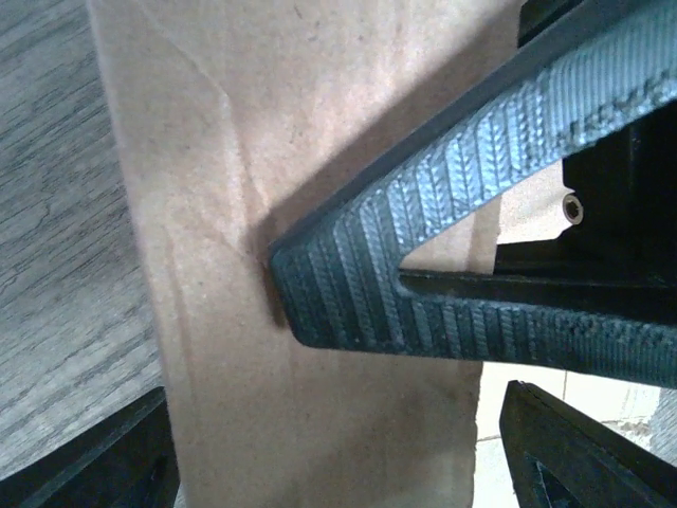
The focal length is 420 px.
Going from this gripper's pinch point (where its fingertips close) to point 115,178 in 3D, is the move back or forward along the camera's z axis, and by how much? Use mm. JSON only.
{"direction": "forward", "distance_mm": 56}

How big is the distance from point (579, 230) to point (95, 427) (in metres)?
0.098

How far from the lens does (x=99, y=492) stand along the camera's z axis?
0.063 metres

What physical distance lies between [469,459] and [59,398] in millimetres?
157

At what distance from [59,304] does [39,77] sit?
8.1 centimetres

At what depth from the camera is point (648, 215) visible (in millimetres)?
70

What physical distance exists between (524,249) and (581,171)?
1.8 cm

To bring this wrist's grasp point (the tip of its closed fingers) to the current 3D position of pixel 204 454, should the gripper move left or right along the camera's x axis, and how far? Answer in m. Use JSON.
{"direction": "left", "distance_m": 0.021}

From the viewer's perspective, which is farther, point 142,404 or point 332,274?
point 142,404

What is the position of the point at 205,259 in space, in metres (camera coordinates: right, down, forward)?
(-0.017, 0.000, 0.052)

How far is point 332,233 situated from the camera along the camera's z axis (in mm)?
47

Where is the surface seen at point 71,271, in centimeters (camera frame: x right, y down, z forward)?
(-10.0, 0.5, 15.2)

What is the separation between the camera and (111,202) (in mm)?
152

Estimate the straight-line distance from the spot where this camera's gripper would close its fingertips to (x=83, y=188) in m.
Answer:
0.125

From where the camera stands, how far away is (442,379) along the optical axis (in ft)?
0.211

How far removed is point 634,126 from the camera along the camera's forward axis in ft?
0.212

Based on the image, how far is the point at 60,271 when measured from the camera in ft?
0.496

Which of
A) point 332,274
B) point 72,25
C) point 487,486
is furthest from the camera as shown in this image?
point 487,486

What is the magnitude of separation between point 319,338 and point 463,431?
3.2 centimetres

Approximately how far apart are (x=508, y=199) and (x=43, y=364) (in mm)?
196

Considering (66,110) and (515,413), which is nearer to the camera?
(515,413)

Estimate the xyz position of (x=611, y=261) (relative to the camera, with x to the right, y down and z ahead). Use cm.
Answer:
(4.9, 0.1, 7.5)

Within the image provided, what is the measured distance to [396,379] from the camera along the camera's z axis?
6.3 cm

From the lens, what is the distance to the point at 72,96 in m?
0.146

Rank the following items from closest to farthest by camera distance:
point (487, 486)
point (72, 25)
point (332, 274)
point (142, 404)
point (332, 274) < point (142, 404) < point (72, 25) < point (487, 486)

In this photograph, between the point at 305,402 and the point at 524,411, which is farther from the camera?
the point at 524,411

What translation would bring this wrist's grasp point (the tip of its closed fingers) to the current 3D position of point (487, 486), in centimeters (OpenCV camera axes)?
(6.9, 7.5, 10.2)
